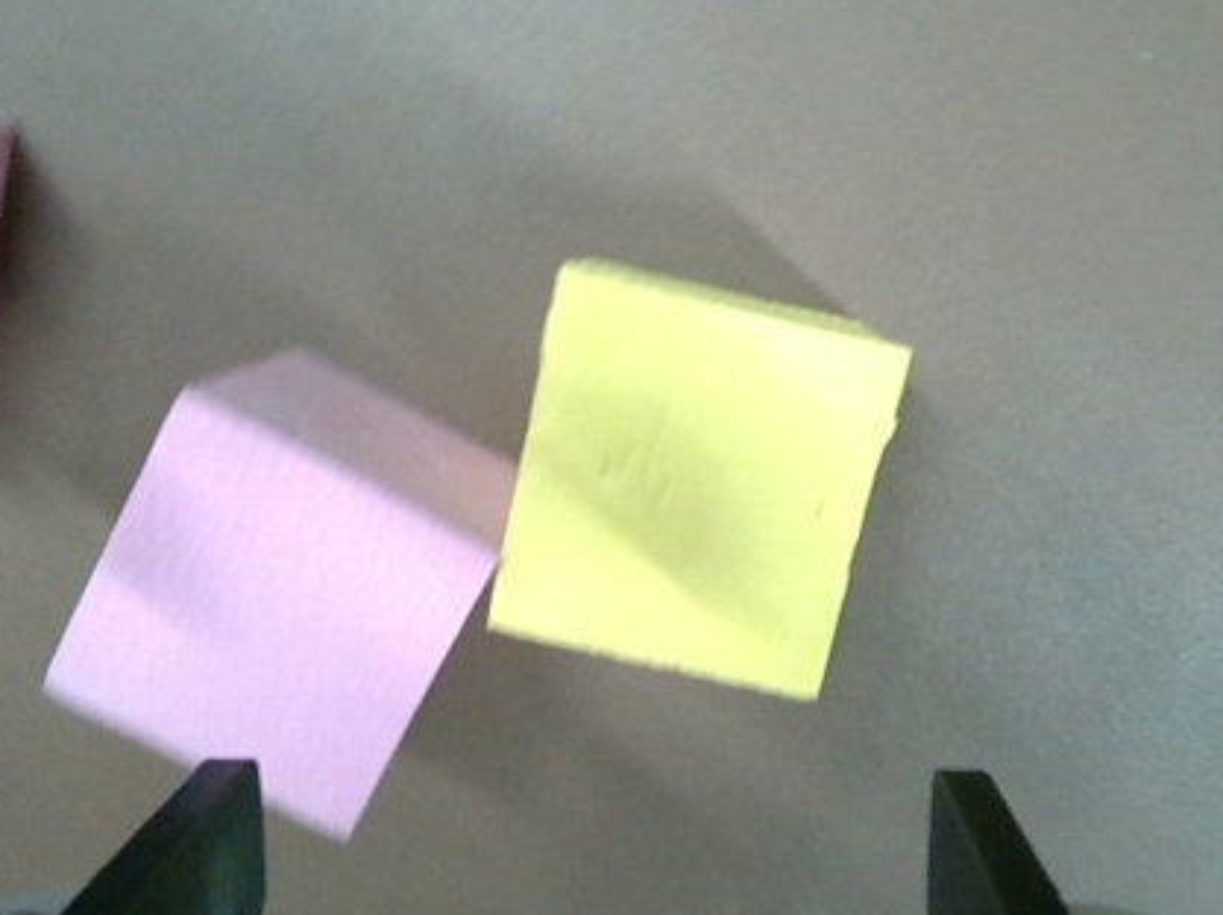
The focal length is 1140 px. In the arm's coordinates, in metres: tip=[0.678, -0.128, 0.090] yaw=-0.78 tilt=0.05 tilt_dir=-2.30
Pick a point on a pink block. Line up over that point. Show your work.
Pink block: at (297, 561)
Spot straight below the gripper: (623, 616)
Gap right in the image ≈ -0.051 m
Gap up in the image ≈ 0.032 m
Image right, in the arm's axes = (cos(yaw), sin(yaw)) = (cos(-0.78), sin(-0.78)) = (0.711, -0.703)
Image up, in the arm's axes = (-sin(yaw), cos(yaw)) = (0.703, 0.711)
Move = gap right * image right + gap up * image up = -0.051 * (0.711, -0.703) + 0.032 * (0.703, 0.711) = (-0.014, 0.059) m
Goal = tip + move = (0.678, -0.128) + (-0.014, 0.059) = (0.664, -0.069) m
Distance to move = sqrt((-0.014)^2 + 0.059^2) = 0.061 m
Lined up before the move (within 0.02 m)? 0.061 >= 0.02, so no
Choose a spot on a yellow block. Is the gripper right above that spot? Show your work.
Yellow block: at (708, 423)
Spot straight below the gripper: (623, 616)
Gap right in the image ≈ 0.019 m
Gap up in the image ≈ 0.054 m
Image right, in the arm's axes = (cos(yaw), sin(yaw)) = (cos(-0.78), sin(-0.78)) = (0.711, -0.703)
Image up, in the arm's axes = (-sin(yaw), cos(yaw)) = (0.703, 0.711)
Move = gap right * image right + gap up * image up = 0.019 * (0.711, -0.703) + 0.054 * (0.703, 0.711) = (0.051, 0.025) m
Goal = tip + move = (0.678, -0.128) + (0.051, 0.025) = (0.729, -0.103) m
Distance to move = sqrt(0.051^2 + 0.025^2) = 0.057 m
Lined up (within 0.02 m)? 0.057 >= 0.02, so no
